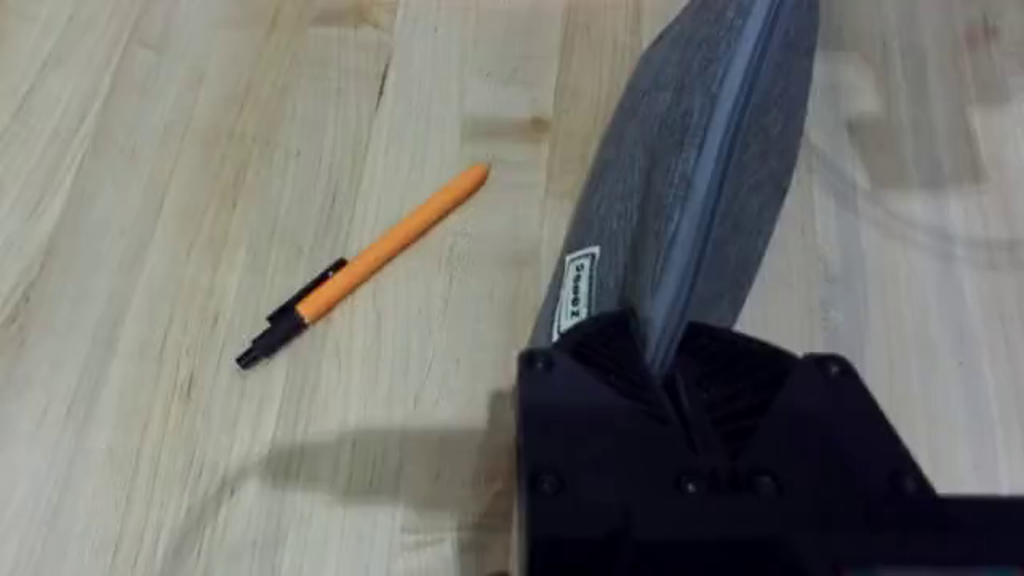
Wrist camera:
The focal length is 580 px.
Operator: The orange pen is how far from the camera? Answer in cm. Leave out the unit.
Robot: 26.4
